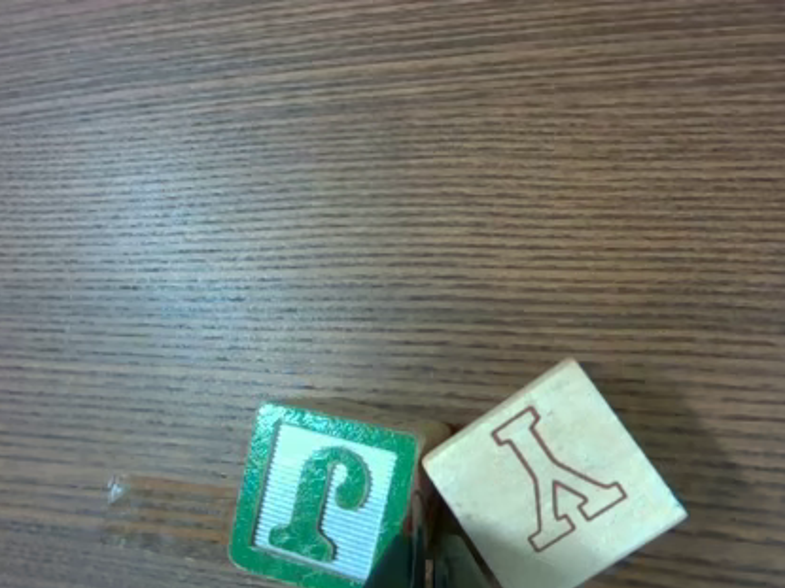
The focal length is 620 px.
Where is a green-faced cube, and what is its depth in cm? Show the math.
Pixel: (330, 471)
Opposite edges: (245, 478), (403, 514)
Span in pixels = sqrt((403 - 245)^2 + (514 - 478)^2) = 162 px
Real span: about 2.9 cm
Depth = focal length * real span / span in pixels = 620 * 2.9 / 162 = 11.1 cm
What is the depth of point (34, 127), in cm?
16.0
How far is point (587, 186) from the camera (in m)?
0.127
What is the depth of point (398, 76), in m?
0.138
